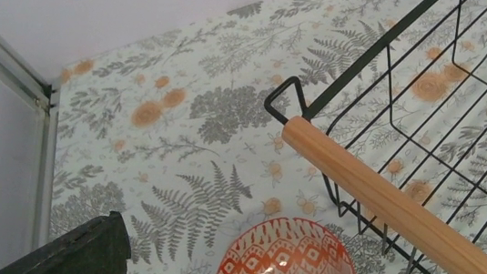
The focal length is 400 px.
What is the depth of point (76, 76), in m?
0.581
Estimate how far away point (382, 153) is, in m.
0.438
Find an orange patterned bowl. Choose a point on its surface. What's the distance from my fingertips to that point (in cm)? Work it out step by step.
Where the fingertips would meet: pixel (309, 235), depth ≈ 9.5 cm
Orange patterned bowl: pixel (285, 271), depth ≈ 36.4 cm
Forward = object depth − fingertip depth = 36.4 − 9.5 = 26.9 cm
Right of the fingertips ≈ -1.7 cm
Down from the fingertips ≈ 13.2 cm
Total distance = √(forward² + right² + down²) = √(26.9² + (-1.7)² + 13.2²) = 30.0 cm
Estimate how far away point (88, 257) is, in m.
0.079
